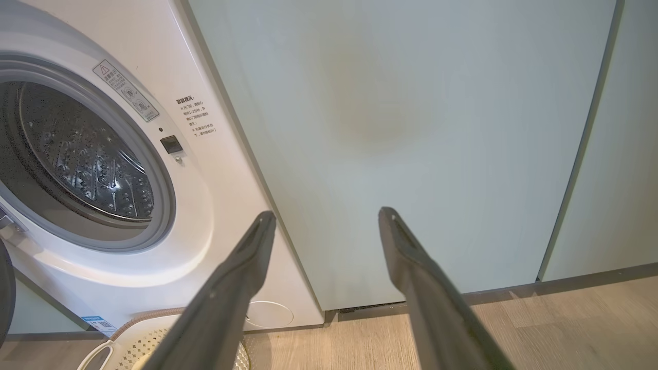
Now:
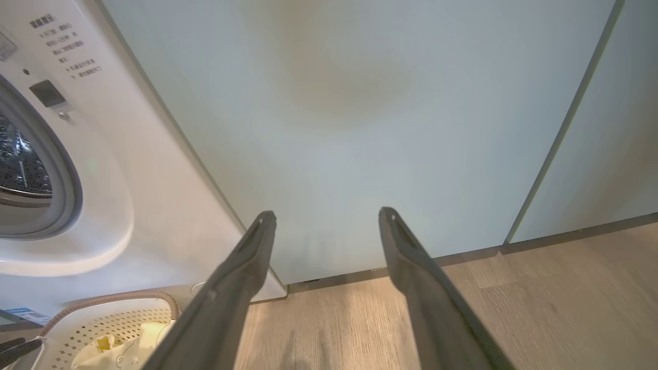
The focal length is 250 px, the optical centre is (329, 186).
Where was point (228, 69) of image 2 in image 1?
[300, 130]
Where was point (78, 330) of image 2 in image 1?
[140, 339]
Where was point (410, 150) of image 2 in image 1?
[437, 190]
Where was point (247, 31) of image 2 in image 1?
[316, 107]
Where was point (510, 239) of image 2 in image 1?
[542, 276]
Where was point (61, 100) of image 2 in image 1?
[180, 149]
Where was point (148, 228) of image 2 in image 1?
[220, 248]
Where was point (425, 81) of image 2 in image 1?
[446, 137]
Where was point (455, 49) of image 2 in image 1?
[468, 113]
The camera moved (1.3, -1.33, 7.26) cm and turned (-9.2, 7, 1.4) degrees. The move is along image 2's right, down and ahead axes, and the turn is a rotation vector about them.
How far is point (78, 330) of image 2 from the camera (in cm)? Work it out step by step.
Match in image 1: (140, 339)
Lens distortion: too large to triangulate
Depth ≈ 45.4 cm
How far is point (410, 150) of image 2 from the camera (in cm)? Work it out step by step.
Match in image 1: (437, 190)
Lens distortion: small
With the camera's turn undone = (437, 190) rotated by (9.2, -7, -1.4) degrees = (403, 148)
Disparity in x = 403 − 410 = -7 px, too small to triangulate
Depth ≈ 28.9 cm
